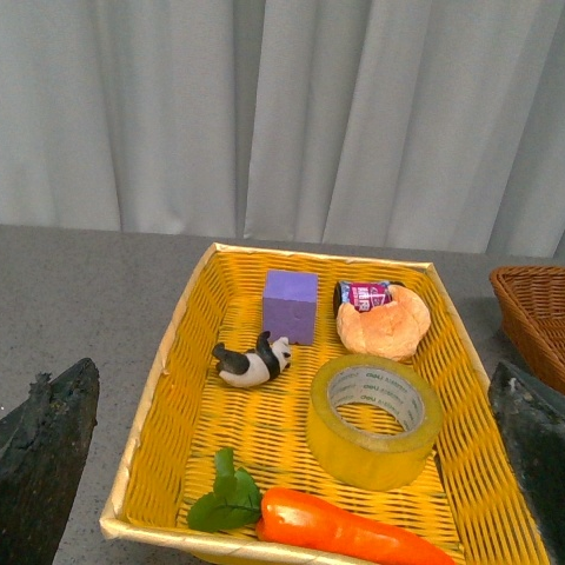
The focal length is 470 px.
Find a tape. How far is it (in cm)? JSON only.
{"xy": [373, 462], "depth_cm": 35.4}
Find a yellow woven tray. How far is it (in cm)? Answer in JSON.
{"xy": [467, 509], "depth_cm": 35.2}
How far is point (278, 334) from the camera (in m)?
0.509
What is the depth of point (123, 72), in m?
0.629
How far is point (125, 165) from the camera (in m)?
0.697
